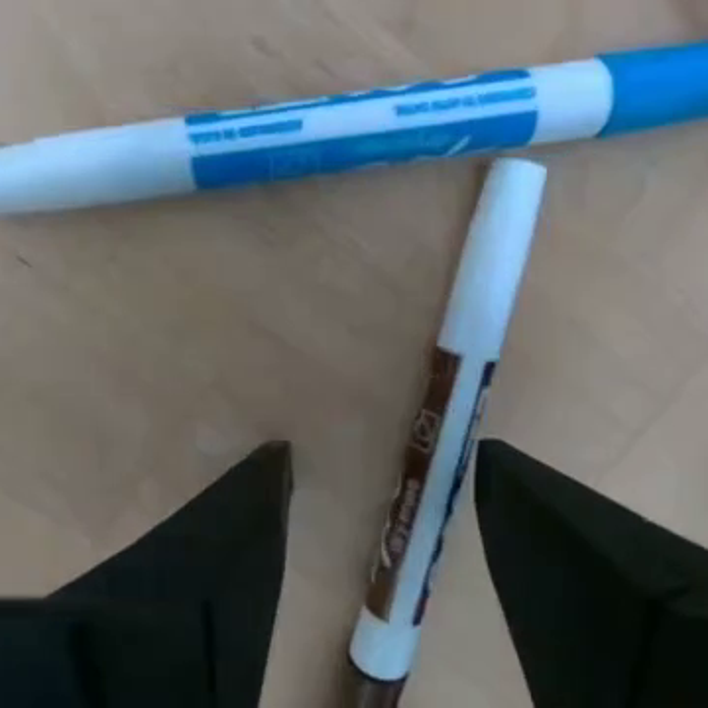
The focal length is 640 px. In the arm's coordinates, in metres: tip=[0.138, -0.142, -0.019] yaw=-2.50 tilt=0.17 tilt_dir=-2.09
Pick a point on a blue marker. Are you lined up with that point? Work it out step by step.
Blue marker: pixel (431, 109)
Spot straight below the gripper: (376, 464)
Error right in the picture ≈ 0.002 m
Error up in the picture ≈ 0.057 m
Picture right, in the arm's axes = (cos(yaw), sin(yaw)) = (cos(-2.50), sin(-2.50)) = (-0.801, -0.598)
Picture up, in the arm's axes = (-sin(yaw), cos(yaw)) = (0.598, -0.801)
Move = error right * picture right + error up * picture up = 0.002 * (-0.801, -0.598) + 0.057 * (0.598, -0.801) = (0.032, -0.047) m
New position = tip + move = (0.138, -0.142) + (0.032, -0.047) = (0.170, -0.189) m
Distance to move = sqrt(0.032^2 + (-0.047)^2) = 0.057 m
Lined up (within 0.02 m)? 0.057 >= 0.02, so no
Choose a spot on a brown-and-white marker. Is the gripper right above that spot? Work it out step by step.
Brown-and-white marker: pixel (439, 423)
Spot straight below the gripper: (376, 464)
Error right in the picture ≈ 0.007 m
Error up in the picture ≈ 0.011 m
Picture right, in the arm's axes = (cos(yaw), sin(yaw)) = (cos(-2.50), sin(-2.50)) = (-0.801, -0.598)
Picture up, in the arm's axes = (-sin(yaw), cos(yaw)) = (0.598, -0.801)
Move = error right * picture right + error up * picture up = 0.007 * (-0.801, -0.598) + 0.011 * (0.598, -0.801) = (0.001, -0.013) m
New position = tip + move = (0.138, -0.142) + (0.001, -0.013) = (0.139, -0.155) m
Distance to move = sqrt(0.001^2 + (-0.013)^2) = 0.013 m
Lined up (within 0.02 m)? 0.013 < 0.02, so yes
